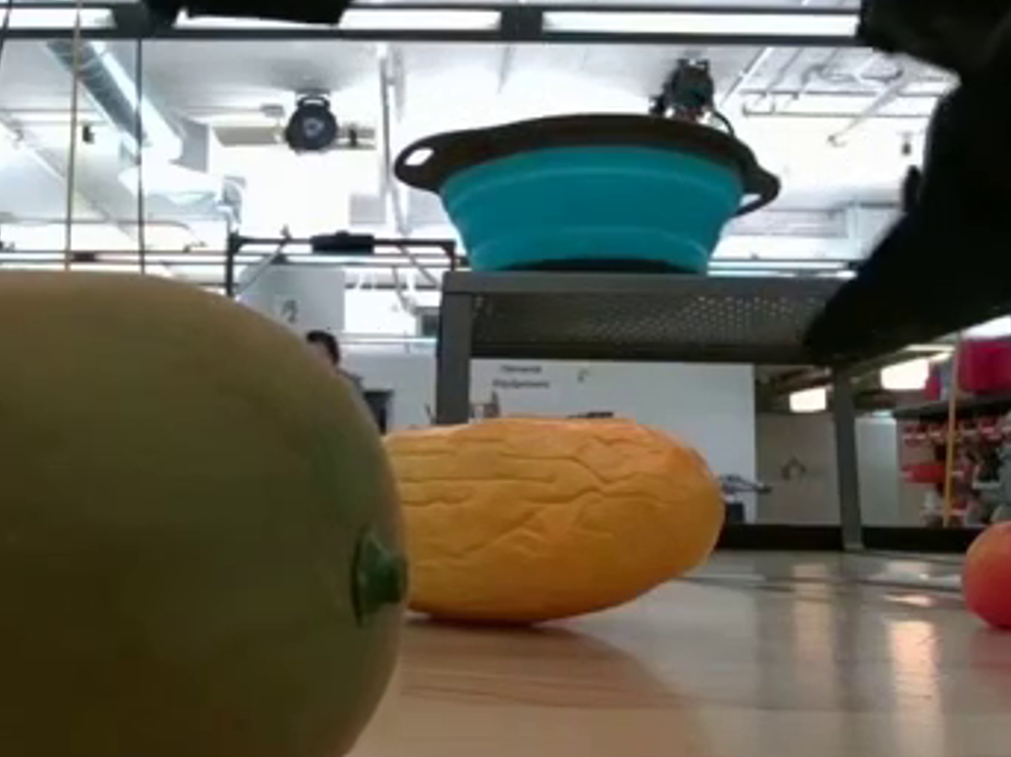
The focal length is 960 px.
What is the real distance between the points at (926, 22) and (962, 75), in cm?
3.5
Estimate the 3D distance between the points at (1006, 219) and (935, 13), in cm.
6.8
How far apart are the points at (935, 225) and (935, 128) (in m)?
0.028
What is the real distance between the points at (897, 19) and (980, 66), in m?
0.079
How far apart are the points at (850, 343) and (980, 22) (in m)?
0.099
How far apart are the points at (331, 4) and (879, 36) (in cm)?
25.5
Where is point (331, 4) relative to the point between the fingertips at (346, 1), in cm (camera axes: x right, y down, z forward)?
-0.8, -0.3, 1.2
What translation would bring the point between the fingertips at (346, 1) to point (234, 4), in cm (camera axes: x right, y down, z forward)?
-5.4, 0.0, 0.5
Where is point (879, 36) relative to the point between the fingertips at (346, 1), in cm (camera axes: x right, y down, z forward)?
18.9, 6.6, -13.5
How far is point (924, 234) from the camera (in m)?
0.277
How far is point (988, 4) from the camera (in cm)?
27.9
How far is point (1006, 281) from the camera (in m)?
0.265
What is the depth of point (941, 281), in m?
0.275
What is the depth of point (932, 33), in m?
0.304
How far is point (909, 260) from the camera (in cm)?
27.8
